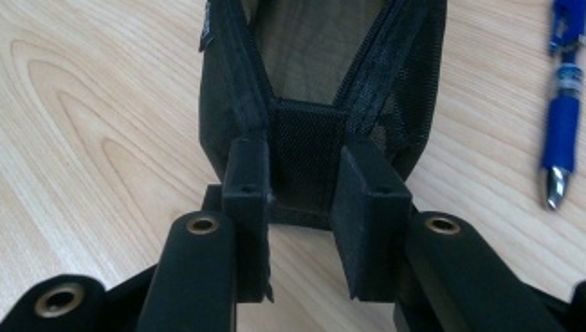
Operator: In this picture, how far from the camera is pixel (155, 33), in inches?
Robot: 9.1 in
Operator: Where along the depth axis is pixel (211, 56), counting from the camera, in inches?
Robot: 4.3 in
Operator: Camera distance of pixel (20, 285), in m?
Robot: 0.153 m
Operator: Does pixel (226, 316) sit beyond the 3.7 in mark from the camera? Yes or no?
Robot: no
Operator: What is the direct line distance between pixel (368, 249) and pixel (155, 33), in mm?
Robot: 205 mm
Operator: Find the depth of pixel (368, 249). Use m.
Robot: 0.079 m
